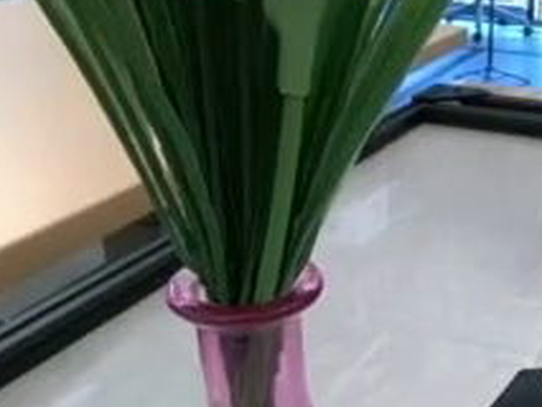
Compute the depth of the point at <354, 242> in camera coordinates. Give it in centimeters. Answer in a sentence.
Relative to the camera, the point at <354, 242> sits at a depth of 60.2 cm.

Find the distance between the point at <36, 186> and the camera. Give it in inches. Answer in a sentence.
From the lens, the point at <36, 186> is about 23.1 in away.

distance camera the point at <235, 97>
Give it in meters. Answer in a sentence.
The point at <235, 97> sits 0.171 m from the camera.

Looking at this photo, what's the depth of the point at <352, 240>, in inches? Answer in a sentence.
The camera sees the point at <352, 240> at a depth of 23.9 in.

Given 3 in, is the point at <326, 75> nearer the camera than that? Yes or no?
no

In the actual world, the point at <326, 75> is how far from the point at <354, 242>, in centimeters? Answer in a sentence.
The segment joining the point at <326, 75> and the point at <354, 242> has a length of 44.0 cm.

